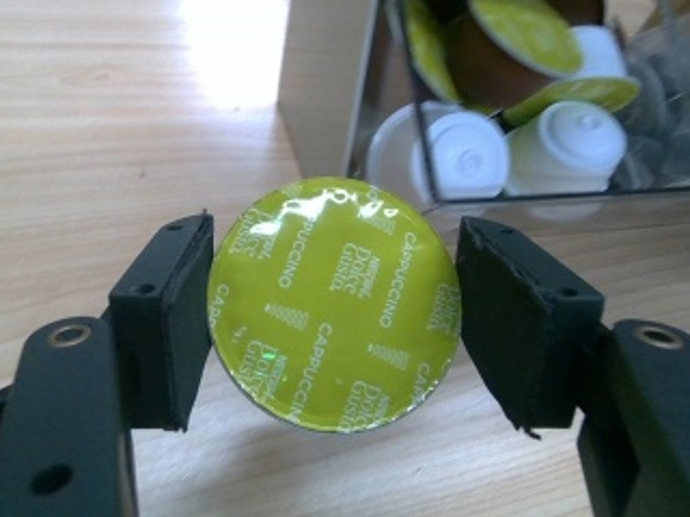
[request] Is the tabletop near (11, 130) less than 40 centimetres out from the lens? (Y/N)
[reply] Y.
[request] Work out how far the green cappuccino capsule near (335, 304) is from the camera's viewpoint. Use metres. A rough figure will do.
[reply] The green cappuccino capsule near (335, 304) sits about 0.09 metres away.
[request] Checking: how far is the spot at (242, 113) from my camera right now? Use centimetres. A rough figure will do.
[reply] Approximately 28 centimetres.
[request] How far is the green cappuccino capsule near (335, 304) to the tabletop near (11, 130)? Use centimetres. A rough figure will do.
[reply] 23 centimetres
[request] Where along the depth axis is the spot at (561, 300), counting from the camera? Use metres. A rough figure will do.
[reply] Somewhere near 0.07 metres.
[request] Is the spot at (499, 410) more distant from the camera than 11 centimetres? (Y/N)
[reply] Y.
